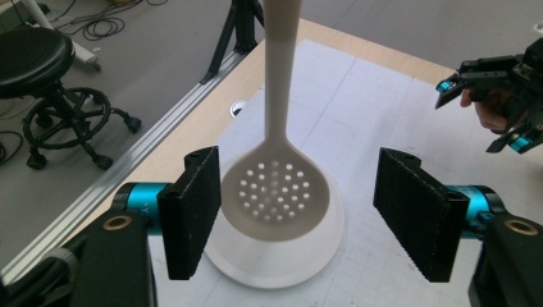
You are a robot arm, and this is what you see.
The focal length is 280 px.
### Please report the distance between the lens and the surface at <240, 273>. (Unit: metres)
0.339

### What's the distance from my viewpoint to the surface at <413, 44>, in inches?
58.3

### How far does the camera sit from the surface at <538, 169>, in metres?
0.464

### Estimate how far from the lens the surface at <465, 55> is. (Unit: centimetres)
144.9

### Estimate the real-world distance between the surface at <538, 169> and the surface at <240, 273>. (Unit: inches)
20.4

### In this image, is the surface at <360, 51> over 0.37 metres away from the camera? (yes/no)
yes

